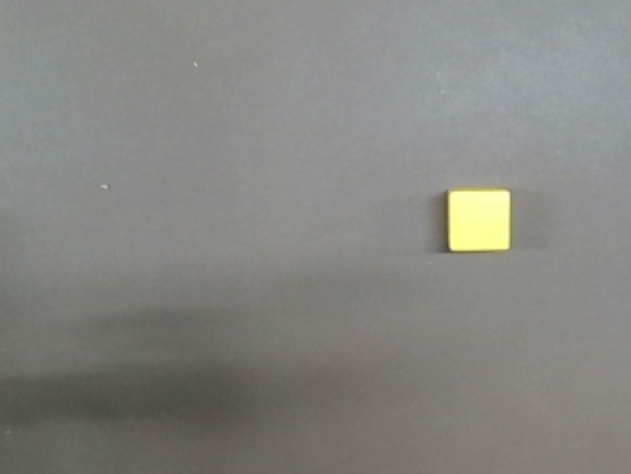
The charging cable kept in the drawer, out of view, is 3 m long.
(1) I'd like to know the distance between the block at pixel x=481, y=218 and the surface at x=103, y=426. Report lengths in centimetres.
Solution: 41.3 centimetres.
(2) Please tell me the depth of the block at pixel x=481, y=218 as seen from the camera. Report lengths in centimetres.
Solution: 61.9 centimetres.
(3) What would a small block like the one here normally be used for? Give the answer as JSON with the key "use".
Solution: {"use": "stacking, building or sorting, often as a toy"}
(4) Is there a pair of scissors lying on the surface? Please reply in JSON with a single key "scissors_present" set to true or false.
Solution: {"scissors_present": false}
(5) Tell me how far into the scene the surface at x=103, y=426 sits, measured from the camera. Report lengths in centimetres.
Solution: 72.0 centimetres.
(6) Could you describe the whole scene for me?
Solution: A single yellow, square-looking block sits on a plain grey surface, toward the right side of the view. The surface is otherwise mostly bare, with a few tiny pale specks and some soft dark shadows toward the lower left.
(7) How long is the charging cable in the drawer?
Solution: 3 m
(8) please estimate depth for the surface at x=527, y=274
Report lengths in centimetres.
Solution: 64.0 centimetres.
